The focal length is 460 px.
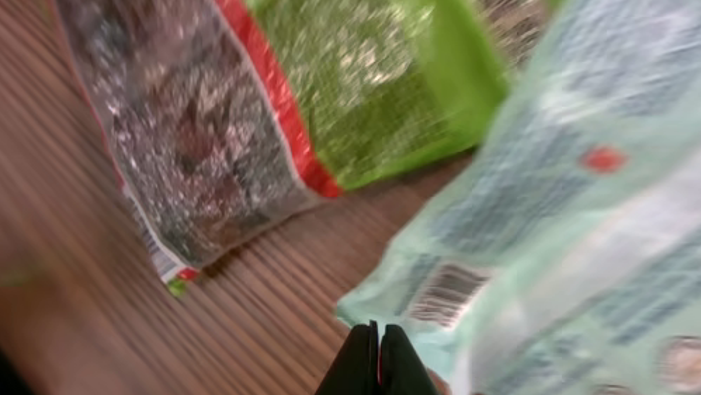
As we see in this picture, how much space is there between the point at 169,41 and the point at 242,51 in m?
0.027

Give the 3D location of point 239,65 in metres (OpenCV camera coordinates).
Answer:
(-0.034, -0.041, 0.140)

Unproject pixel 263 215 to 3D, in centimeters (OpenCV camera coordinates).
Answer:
(-2.7, 0.6, 14.8)

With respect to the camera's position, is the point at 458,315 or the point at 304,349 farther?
the point at 304,349

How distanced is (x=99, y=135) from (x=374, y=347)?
0.187m

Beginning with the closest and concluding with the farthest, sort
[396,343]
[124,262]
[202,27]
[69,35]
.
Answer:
[396,343] < [202,27] < [69,35] < [124,262]

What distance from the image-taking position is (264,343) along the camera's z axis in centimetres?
18.9

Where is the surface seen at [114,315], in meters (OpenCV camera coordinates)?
(-0.120, 0.060, 0.241)

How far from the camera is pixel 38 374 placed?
0.299 metres

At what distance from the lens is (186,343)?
0.708 ft

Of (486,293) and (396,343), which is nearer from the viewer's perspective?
(396,343)

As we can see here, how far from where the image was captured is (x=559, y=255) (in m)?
0.113

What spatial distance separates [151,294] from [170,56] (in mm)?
122

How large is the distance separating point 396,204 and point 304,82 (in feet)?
0.154

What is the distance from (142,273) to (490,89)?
0.183 metres

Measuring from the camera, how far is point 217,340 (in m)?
0.204

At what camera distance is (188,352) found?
0.216m

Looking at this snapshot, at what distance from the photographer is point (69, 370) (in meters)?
0.278

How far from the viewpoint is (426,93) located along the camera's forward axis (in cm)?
11.9

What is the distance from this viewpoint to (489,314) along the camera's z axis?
0.126 m

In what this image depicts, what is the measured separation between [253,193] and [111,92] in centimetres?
6.5

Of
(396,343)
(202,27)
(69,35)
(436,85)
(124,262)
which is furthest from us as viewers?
(124,262)

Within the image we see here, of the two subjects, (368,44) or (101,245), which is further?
(101,245)
